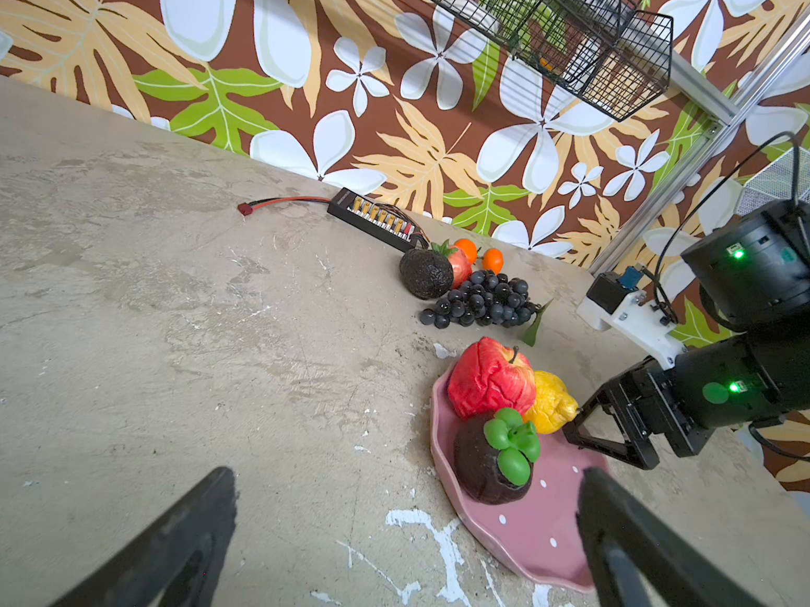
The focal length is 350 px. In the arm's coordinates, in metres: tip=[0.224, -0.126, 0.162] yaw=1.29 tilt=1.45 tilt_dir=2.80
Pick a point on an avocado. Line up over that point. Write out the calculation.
Avocado: pixel (425, 266)
Where the gripper would land: below the image
Error right in the image ≈ 0.073 m
Error up in the image ≈ 0.314 m
Image right, in the arm's axes = (cos(yaw), sin(yaw)) = (cos(1.29), sin(1.29)) = (0.277, 0.961)
Image up, in the arm's axes = (-sin(yaw), cos(yaw)) = (-0.961, 0.277)
Move = error right × image right + error up × image up = 0.073 × (0.277, 0.961) + 0.314 × (-0.961, 0.277) = (-0.282, 0.157) m
New position = tip + move = (0.224, -0.126) + (-0.282, 0.157) = (-0.058, 0.031) m
Length of the move = √((-0.282)² + 0.157²) = 0.323 m
Already lined up (within 0.02 m)? 0.323 ≥ 0.02, so no
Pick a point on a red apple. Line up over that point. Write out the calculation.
Red apple: pixel (491, 383)
Where the gripper would land: below the image
Error right in the image ≈ 0.117 m
Error up in the image ≈ 0.146 m
Image right, in the arm's axes = (cos(yaw), sin(yaw)) = (cos(1.29), sin(1.29)) = (0.277, 0.961)
Image up, in the arm's axes = (-sin(yaw), cos(yaw)) = (-0.961, 0.277)
Move = error right × image right + error up × image up = 0.117 × (0.277, 0.961) + 0.146 × (-0.961, 0.277) = (-0.108, 0.153) m
New position = tip + move = (0.224, -0.126) + (-0.108, 0.153) = (0.116, 0.027) m
Length of the move = √((-0.108)² + 0.153²) = 0.187 m
Already lined up (within 0.02 m)? 0.187 ≥ 0.02, so no
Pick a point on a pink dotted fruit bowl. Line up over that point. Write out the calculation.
Pink dotted fruit bowl: pixel (526, 530)
Where the gripper would land: below the image
Error right in the image ≈ 0.169 m
Error up in the image ≈ 0.075 m
Image right, in the arm's axes = (cos(yaw), sin(yaw)) = (cos(1.29), sin(1.29)) = (0.277, 0.961)
Image up, in the arm's axes = (-sin(yaw), cos(yaw)) = (-0.961, 0.277)
Move = error right × image right + error up × image up = 0.169 × (0.277, 0.961) + 0.075 × (-0.961, 0.277) = (-0.025, 0.183) m
New position = tip + move = (0.224, -0.126) + (-0.025, 0.183) = (0.199, 0.057) m
Length of the move = √((-0.025)² + 0.183²) = 0.185 m
Already lined up (within 0.02 m)? 0.185 ≥ 0.02, so no
